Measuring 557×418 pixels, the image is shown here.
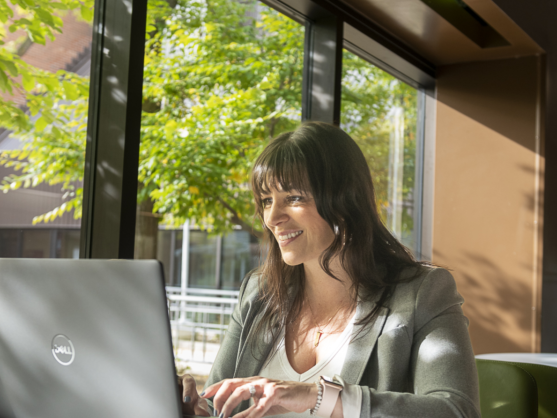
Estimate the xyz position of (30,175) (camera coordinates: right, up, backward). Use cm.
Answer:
(-73, 10, -193)

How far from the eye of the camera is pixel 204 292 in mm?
2749

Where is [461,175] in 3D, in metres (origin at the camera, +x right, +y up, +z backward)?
(1.18, 0.22, -4.35)

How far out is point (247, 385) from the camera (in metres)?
1.07

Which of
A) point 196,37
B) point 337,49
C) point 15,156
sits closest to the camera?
point 15,156

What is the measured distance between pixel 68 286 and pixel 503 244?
3.65 meters

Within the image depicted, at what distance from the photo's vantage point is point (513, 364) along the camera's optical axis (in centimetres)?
161

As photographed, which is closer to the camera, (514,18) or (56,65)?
(56,65)

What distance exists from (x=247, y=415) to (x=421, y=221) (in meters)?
3.58

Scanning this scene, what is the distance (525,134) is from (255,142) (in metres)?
2.02

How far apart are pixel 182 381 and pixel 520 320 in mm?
3277

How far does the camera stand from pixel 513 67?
424 cm

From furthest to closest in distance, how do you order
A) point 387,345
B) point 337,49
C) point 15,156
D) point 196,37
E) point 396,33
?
point 396,33, point 337,49, point 196,37, point 15,156, point 387,345

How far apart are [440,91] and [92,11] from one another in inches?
114

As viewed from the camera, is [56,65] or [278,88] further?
[278,88]

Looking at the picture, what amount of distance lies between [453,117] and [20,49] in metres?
3.13

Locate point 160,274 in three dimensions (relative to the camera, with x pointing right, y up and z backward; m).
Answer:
(-0.15, -0.08, -0.84)

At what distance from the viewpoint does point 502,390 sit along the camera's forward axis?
158 cm

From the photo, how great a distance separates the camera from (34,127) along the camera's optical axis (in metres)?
1.94

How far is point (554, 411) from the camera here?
1.71m

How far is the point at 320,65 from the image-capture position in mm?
3205

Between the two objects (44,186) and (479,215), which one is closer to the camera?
(44,186)

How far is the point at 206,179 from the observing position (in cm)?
273
